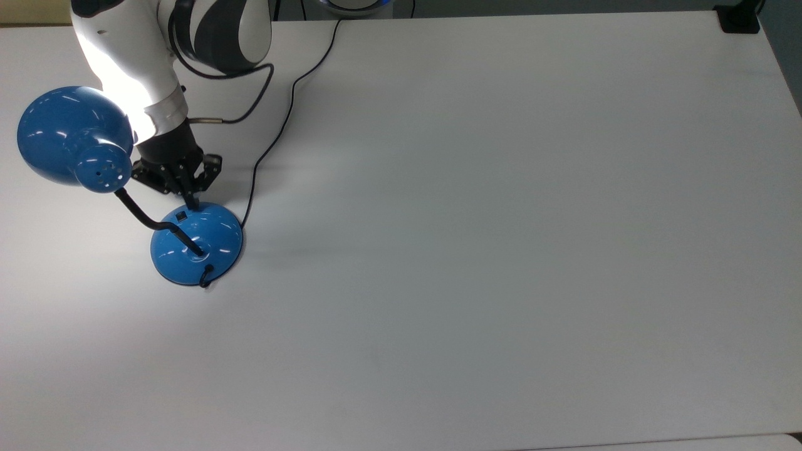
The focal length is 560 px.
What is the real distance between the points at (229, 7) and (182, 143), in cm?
20.2
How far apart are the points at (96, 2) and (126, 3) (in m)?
0.029
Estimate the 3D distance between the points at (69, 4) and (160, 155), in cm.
20.5
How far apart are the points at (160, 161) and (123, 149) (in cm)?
6.7
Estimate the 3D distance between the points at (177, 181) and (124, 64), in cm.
23.1
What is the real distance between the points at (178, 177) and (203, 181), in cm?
3.4
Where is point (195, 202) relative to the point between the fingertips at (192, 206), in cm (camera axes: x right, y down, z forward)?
1.0, -0.5, -1.6
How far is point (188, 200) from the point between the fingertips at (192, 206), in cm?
2.9
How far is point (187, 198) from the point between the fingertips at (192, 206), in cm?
3.2
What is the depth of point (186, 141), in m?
0.749
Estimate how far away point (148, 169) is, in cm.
78.7
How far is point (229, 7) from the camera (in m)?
0.629
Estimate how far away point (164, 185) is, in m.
0.825
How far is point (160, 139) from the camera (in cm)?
71.8
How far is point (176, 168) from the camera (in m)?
0.790
